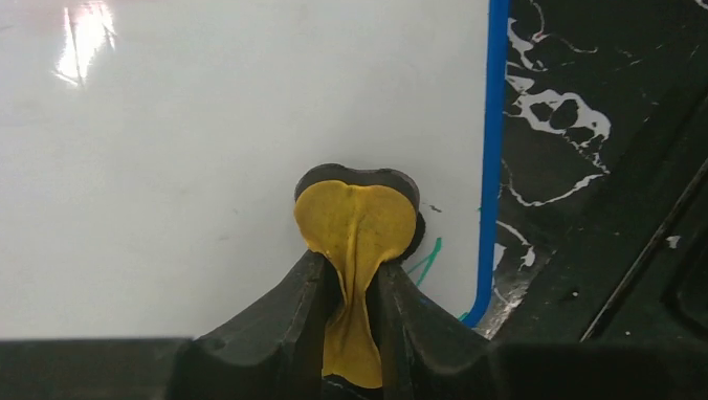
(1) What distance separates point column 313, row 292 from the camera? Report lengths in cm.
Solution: 10.5 centimeters
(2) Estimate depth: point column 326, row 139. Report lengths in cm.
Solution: 22.1 centimeters
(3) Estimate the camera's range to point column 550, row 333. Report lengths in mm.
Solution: 193 millimeters
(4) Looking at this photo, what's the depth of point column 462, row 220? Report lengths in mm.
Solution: 205 millimeters
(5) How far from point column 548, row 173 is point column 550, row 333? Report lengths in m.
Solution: 0.071 meters
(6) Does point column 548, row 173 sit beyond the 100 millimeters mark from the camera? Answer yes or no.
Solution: yes
